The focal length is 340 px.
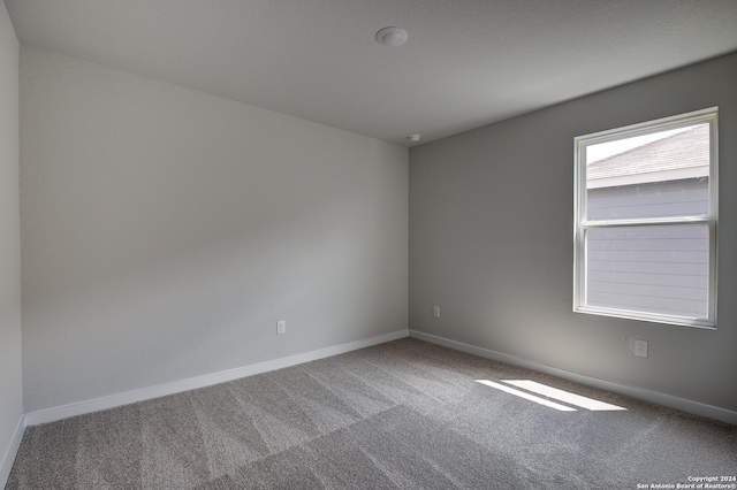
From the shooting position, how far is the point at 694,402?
2.41 metres

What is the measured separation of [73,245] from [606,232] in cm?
411

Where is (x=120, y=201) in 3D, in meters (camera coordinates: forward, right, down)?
(2.51, -1.85, -0.32)

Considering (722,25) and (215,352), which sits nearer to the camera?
(722,25)

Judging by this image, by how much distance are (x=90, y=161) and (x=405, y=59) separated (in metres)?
2.34

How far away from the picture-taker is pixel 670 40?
2.09 m

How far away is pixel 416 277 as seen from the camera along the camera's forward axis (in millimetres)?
4418

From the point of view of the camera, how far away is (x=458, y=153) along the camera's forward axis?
3893 millimetres

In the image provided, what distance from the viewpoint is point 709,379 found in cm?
235

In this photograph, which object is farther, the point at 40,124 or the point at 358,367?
the point at 358,367

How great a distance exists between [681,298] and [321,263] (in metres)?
3.06

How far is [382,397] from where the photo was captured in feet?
8.77

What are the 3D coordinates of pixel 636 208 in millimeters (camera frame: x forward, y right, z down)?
(2723, 2161, -293)

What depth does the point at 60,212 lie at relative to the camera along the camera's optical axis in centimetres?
229

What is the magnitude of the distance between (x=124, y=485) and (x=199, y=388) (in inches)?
44.2

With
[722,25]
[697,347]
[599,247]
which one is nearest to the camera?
[722,25]

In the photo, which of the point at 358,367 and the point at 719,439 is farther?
the point at 358,367

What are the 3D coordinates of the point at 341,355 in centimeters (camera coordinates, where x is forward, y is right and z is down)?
(367, -29, 121)

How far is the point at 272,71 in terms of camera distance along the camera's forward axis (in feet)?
8.23

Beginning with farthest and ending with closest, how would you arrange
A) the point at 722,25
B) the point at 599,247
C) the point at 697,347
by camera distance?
the point at 599,247 → the point at 697,347 → the point at 722,25

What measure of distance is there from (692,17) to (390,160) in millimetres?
2862

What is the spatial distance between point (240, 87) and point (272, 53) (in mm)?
654

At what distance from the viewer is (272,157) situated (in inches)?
129
